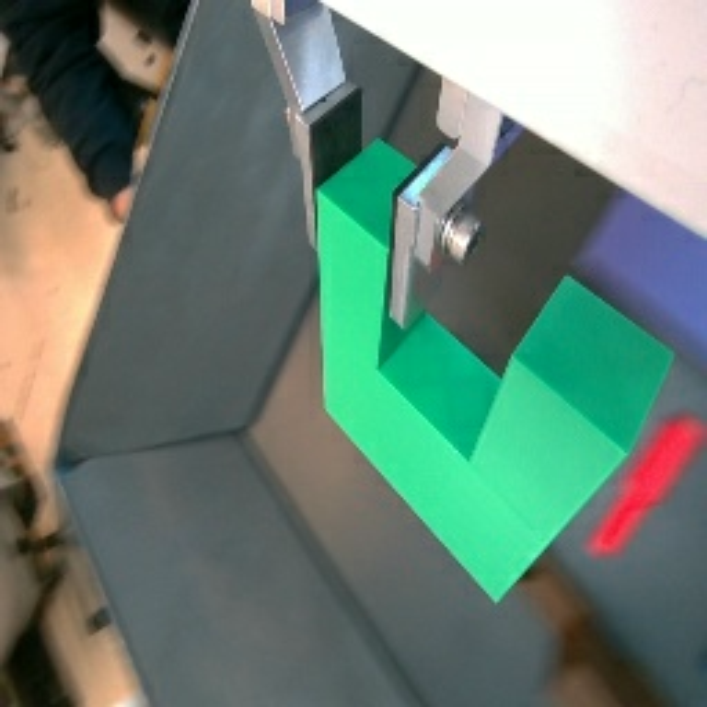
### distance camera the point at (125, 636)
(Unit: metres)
0.455 metres, roughly.

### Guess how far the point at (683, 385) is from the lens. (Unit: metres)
Looks like 0.337 metres.

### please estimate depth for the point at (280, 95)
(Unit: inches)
It's roughly 17.5 inches from the lens.

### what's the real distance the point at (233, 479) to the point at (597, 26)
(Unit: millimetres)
Best guess: 537 millimetres.

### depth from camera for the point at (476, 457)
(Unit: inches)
Approximately 5.4 inches.

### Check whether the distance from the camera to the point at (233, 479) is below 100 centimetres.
yes

